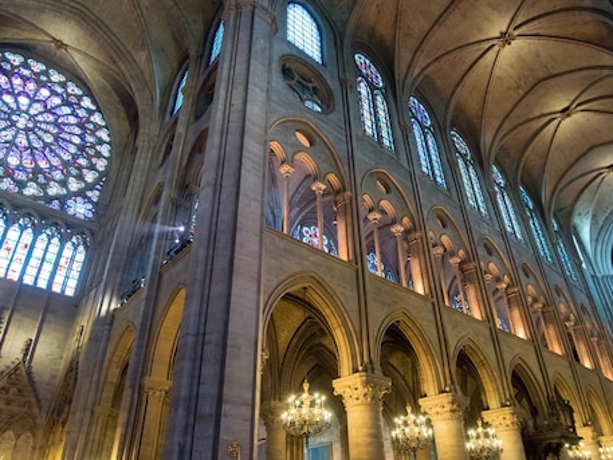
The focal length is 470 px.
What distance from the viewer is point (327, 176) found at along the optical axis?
40.2 ft

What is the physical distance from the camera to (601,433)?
56.5ft

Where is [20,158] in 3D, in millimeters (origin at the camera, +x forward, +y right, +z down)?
(17614, -10630, -2646)

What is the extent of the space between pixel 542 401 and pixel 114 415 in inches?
493

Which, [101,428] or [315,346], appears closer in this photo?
[101,428]

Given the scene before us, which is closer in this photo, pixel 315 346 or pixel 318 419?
pixel 318 419

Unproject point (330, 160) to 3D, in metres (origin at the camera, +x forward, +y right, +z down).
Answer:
(12.60, 0.65, -1.86)

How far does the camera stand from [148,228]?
48.6 ft

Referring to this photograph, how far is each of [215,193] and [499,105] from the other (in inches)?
637

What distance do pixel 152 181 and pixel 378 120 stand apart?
7.84 metres

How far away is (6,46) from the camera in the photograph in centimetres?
1865

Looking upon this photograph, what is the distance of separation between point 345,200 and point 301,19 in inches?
270

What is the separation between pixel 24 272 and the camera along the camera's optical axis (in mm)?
16154

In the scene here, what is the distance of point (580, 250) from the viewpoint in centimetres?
2607

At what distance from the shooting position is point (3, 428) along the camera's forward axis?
45.2 ft

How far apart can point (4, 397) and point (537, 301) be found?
18536mm

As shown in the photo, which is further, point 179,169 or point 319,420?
point 179,169

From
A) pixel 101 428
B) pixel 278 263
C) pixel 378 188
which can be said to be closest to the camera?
pixel 278 263

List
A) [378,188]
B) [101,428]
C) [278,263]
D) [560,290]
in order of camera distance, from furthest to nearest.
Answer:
[560,290] → [378,188] → [101,428] → [278,263]

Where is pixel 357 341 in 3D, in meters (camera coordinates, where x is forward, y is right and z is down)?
(9.92, 1.07, 2.34)

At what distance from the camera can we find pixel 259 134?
10.2m

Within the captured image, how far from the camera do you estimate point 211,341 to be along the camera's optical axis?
743cm

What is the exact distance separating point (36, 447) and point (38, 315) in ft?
13.6
